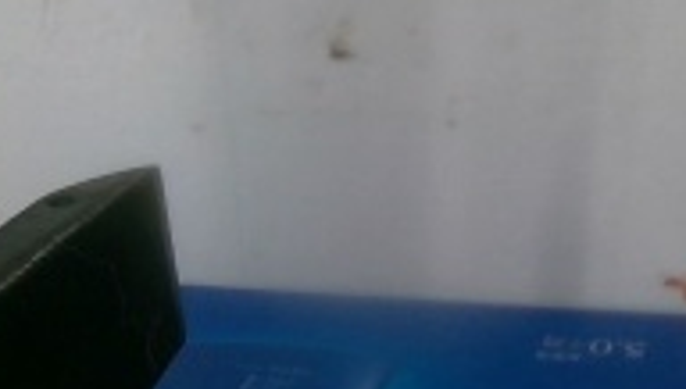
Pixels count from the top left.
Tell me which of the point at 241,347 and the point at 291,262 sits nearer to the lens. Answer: The point at 241,347.
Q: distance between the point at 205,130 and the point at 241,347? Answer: 7.8 cm.
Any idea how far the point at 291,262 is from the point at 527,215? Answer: 8.5 cm.
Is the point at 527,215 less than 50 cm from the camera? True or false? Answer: True.
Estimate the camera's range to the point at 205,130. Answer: 27.6 cm.
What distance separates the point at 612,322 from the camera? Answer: 24.3 cm.
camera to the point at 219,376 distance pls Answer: 22.5 cm.
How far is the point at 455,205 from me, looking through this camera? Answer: 25.8 cm.
